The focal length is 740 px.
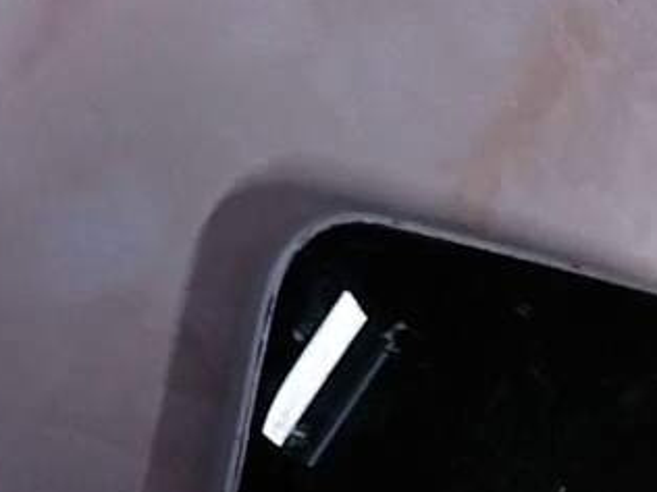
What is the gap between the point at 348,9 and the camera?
0.097 m

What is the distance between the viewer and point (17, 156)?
81 millimetres

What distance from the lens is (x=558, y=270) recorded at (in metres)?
0.110

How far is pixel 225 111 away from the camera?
9.1 cm

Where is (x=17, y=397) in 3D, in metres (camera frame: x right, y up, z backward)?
(-0.038, -0.018, -0.083)

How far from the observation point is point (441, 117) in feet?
0.345

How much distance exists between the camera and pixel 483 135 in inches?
4.27

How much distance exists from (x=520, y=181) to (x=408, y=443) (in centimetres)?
4.4

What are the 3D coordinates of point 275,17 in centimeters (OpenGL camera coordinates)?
(-0.7, 3.0, -9.3)

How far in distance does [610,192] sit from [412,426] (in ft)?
0.180

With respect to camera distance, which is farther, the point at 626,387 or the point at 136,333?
the point at 626,387

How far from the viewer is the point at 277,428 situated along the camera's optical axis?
93 millimetres

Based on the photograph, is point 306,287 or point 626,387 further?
point 626,387

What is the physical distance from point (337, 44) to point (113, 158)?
3.4 centimetres

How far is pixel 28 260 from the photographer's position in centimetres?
8.2

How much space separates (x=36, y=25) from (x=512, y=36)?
0.229ft

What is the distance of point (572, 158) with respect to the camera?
0.117m

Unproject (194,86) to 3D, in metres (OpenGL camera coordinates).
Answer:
(-0.017, 0.020, -0.089)

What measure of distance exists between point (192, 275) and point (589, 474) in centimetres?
7.6

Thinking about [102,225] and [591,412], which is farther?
[591,412]
